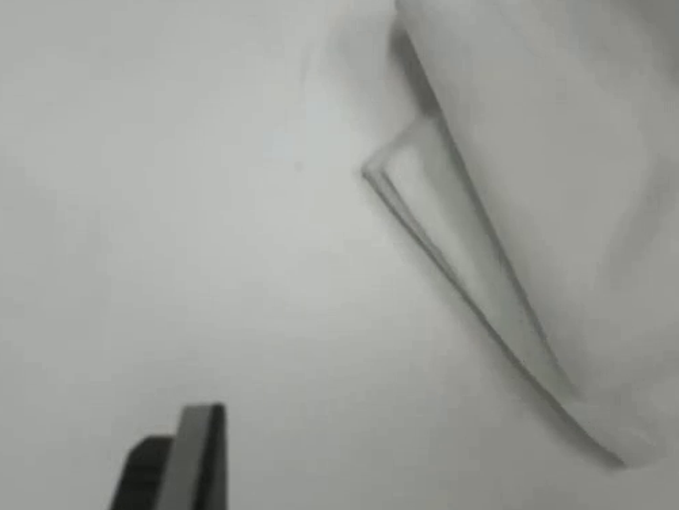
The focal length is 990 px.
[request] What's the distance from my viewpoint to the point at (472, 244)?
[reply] roughly 13.2in
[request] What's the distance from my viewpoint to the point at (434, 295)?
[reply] roughly 13.5in
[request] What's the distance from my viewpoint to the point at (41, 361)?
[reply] roughly 13.7in
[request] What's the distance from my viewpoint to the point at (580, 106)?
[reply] roughly 12.8in
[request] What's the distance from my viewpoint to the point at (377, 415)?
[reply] roughly 13.4in
